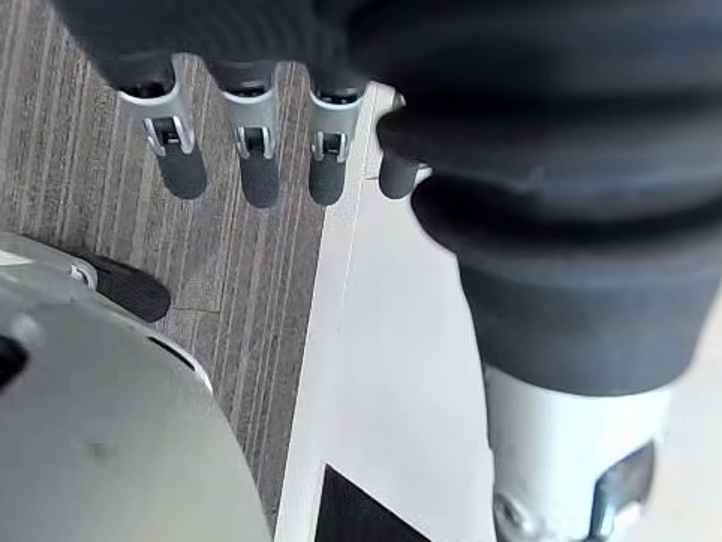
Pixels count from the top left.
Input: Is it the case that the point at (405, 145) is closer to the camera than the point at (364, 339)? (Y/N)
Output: Y.
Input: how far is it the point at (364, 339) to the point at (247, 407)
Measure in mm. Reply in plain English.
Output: 201 mm or so.
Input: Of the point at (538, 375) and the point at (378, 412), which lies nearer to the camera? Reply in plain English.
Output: Should be the point at (538, 375).
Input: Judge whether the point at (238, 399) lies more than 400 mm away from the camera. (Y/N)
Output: Y.
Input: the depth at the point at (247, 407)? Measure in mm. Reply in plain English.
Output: Roughly 679 mm from the viewpoint.
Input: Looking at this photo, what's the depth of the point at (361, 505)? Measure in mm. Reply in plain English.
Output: I'd estimate 617 mm.
